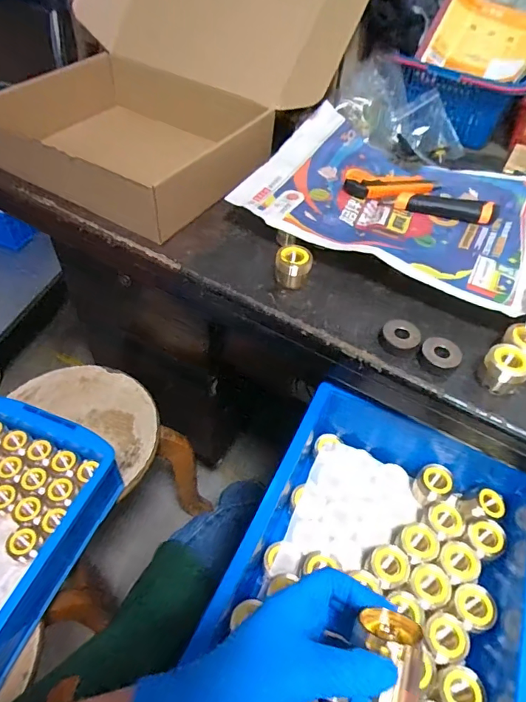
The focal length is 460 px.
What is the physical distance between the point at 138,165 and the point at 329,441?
0.64 metres

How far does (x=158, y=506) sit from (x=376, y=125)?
0.95 meters

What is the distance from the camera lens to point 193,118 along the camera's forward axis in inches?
35.69

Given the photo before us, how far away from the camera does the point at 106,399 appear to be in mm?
798

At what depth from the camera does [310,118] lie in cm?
66.0

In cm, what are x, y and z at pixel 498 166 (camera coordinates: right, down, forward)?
(37.3, -29.2, 72.6)

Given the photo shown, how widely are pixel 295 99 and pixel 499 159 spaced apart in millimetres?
359

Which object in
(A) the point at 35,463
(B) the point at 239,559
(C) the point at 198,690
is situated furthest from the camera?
(A) the point at 35,463

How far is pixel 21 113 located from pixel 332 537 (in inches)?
26.94

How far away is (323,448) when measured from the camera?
1.902 feet

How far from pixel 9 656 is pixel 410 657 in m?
0.51

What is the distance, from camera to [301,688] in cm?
25.9

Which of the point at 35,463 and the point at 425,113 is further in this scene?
the point at 425,113

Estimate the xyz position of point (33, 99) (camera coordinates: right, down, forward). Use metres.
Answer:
(-0.322, -0.353, 0.642)

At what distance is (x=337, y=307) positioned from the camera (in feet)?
1.72

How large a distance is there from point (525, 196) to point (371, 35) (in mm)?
362

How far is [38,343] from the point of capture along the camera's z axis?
4.702 ft

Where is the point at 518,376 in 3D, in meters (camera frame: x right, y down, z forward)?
(0.249, 0.025, 0.446)

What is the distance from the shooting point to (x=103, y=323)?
982 millimetres

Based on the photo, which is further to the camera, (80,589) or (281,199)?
(80,589)

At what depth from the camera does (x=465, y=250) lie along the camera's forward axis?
21.85 inches

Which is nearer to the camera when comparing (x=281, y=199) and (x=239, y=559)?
(x=239, y=559)

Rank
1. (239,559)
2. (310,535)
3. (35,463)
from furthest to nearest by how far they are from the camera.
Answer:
1. (35,463)
2. (310,535)
3. (239,559)
